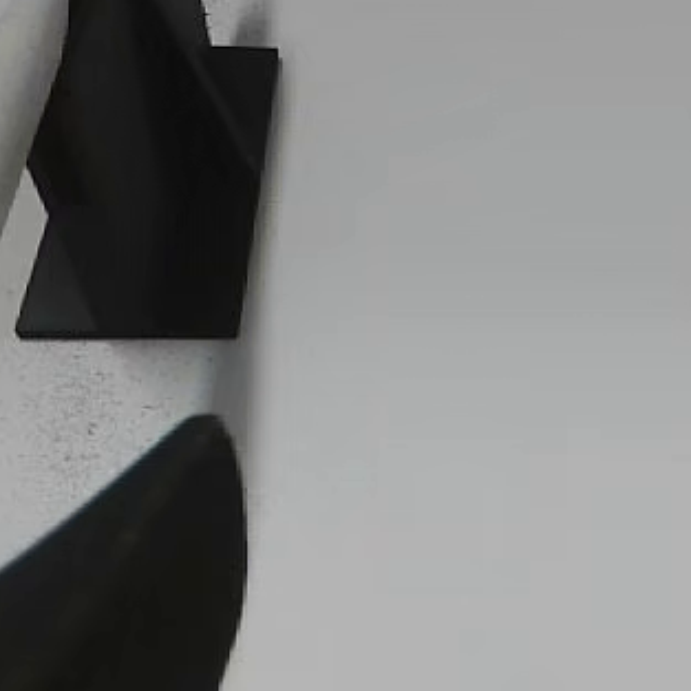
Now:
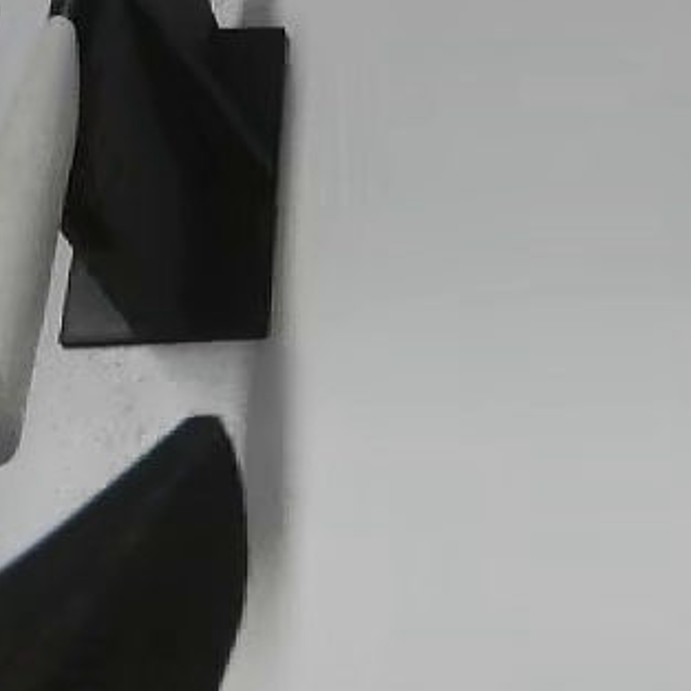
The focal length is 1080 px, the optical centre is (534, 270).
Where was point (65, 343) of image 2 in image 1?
[21, 333]
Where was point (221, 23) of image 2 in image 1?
[215, 41]
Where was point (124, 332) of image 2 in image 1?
[86, 324]
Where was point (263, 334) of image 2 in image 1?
[233, 334]
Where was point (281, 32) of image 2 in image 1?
[273, 52]
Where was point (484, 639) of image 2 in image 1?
[451, 651]
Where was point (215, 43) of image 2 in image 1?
[207, 48]
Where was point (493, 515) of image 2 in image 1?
[467, 523]
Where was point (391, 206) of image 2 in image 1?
[375, 217]
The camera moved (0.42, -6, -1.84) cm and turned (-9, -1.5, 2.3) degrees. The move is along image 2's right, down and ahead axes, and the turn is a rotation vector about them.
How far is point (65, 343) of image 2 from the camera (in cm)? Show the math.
Same point in image 1: (21, 333)
Lens distortion: small
Corrected for the turn = (21, 333) rotated by (9, 1.5, -2.3) degrees = (54, 183)
Disparity in y = 183 - 343 = -160 px
Pixels from centre = 183 - 270 = -87 px
Depth = (focal length · move down - pixels from centre · move ahead) / disparity = (1080 · (-6) - (-87) · (-1.84)) / (-160) = (-6480 - 160.08) / (-160) = -6640.08 / (-160) = 41.5 cm
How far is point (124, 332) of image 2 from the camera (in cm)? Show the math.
Same point in image 1: (86, 324)
Lens distortion: small
Corrected for the turn = (86, 324) rotated by (9, 1.5, -2.3) degrees = (117, 172)
Disparity in y = 172 - 332 = -160 px
Pixels from centre = 172 - 270 = -98 px
Depth = (focal length · move down - pixels from centre · move ahead) / disparity = (1080 · (-6) - (-98) · (-1.84)) / (-160) = (-6480 - 180.32) / (-160) = -6660.32 / (-160) = 41.6 cm
